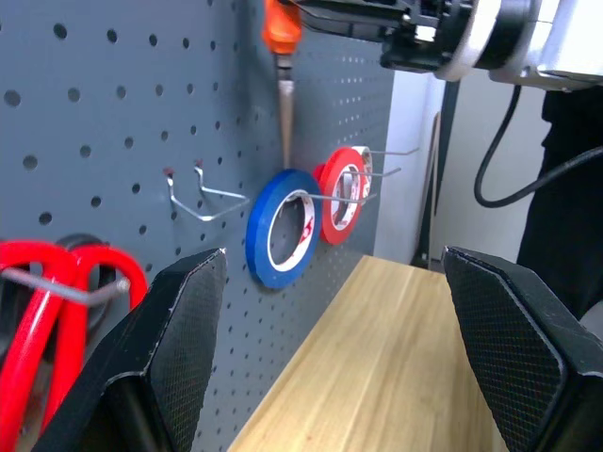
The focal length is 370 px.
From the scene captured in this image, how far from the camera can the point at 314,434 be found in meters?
0.363

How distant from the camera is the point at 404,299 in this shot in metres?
0.572

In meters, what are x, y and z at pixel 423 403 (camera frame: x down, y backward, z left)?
(0.190, -0.400, -0.133)

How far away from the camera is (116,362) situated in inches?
2.40

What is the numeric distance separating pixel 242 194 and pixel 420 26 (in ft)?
0.525

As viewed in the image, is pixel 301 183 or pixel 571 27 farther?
pixel 301 183

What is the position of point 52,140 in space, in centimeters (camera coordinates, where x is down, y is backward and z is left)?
(-3.6, -15.2, 10.2)

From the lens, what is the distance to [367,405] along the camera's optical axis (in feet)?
1.298

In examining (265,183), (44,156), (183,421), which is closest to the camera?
(183,421)

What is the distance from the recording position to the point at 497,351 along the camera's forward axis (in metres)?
0.076

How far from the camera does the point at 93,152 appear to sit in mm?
169

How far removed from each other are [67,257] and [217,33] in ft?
0.521

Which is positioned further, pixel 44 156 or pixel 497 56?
pixel 497 56

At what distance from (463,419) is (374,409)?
0.092m

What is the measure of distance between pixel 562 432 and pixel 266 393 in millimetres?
381

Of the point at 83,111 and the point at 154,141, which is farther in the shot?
the point at 154,141

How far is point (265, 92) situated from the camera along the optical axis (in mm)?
279

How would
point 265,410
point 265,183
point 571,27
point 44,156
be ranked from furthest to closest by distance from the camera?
point 265,410 > point 265,183 > point 571,27 > point 44,156

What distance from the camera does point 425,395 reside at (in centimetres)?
41.0

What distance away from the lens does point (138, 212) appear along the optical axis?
0.660 ft

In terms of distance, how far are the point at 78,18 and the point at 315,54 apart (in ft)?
0.739

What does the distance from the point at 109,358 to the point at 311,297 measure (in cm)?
41.8

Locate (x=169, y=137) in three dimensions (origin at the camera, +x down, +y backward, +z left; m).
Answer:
(-0.052, -0.208, 0.074)
